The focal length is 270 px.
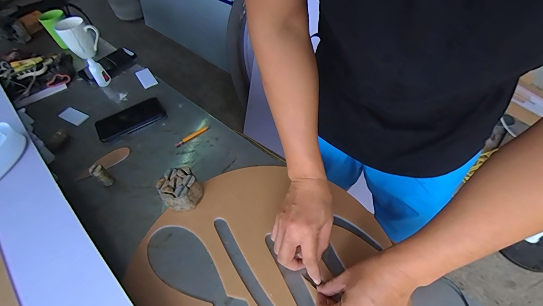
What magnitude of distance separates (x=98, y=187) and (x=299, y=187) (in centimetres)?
44.5

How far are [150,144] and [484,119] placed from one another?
0.664 metres

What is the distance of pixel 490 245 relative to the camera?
292 millimetres

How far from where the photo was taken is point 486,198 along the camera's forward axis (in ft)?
0.939

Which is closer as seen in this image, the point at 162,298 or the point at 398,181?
the point at 162,298

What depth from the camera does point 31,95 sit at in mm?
768

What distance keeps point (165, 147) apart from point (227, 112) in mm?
1059

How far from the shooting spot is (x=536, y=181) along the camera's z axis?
25.8 centimetres

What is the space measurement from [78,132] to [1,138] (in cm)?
14.5

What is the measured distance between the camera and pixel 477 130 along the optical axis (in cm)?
46.0

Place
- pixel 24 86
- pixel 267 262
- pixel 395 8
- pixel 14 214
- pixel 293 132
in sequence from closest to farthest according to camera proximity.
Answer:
pixel 395 8
pixel 293 132
pixel 267 262
pixel 14 214
pixel 24 86

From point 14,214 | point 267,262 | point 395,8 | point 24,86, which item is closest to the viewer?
point 395,8

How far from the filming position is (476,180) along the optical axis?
0.308m

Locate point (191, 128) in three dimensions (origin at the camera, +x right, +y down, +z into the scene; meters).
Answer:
(-0.193, -0.058, 0.660)

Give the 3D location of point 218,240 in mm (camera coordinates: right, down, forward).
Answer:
(-95, 156, 488)

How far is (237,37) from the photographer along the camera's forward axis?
146.1 cm

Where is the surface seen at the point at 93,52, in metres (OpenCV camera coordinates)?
(-0.579, -0.326, 0.889)

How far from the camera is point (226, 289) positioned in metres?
0.438

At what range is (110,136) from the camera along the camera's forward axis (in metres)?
0.652

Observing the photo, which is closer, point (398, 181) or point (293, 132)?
point (293, 132)

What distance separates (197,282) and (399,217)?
1.457 feet

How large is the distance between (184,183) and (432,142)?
445 mm

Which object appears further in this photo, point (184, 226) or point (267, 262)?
point (184, 226)
